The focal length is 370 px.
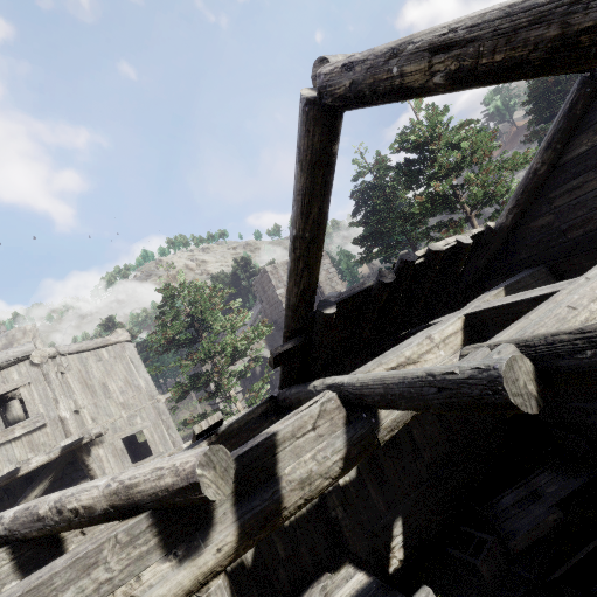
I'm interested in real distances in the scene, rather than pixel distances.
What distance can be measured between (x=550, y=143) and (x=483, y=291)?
10.2ft

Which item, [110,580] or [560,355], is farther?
[110,580]

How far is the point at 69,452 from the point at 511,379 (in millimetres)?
11780

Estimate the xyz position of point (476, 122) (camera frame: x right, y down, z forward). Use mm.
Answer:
(6677, -6655, 13741)

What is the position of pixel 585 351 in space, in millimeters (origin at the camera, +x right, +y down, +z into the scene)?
(1912, 344, 2495)

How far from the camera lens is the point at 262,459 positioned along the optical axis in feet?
13.2

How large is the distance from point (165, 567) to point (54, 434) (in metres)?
9.10

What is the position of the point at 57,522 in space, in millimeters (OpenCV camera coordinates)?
(-2662, 2470, 4263)

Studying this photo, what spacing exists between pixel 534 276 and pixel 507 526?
436 centimetres

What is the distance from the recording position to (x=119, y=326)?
172 feet

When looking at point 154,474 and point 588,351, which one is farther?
point 154,474

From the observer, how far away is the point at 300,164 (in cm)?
397

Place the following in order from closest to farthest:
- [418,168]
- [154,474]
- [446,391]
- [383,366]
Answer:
[446,391]
[154,474]
[383,366]
[418,168]

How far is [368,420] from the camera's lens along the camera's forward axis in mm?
4553

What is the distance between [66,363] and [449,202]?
14408 mm

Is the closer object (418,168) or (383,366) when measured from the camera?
(383,366)

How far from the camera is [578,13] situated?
170 cm

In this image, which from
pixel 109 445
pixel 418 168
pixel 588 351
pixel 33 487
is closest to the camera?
pixel 588 351

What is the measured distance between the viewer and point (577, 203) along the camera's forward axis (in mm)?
6113

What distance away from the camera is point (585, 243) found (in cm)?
619

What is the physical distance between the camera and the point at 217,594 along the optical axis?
356 centimetres

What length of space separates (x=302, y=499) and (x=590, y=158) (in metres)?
6.52

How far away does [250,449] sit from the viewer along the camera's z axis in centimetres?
398
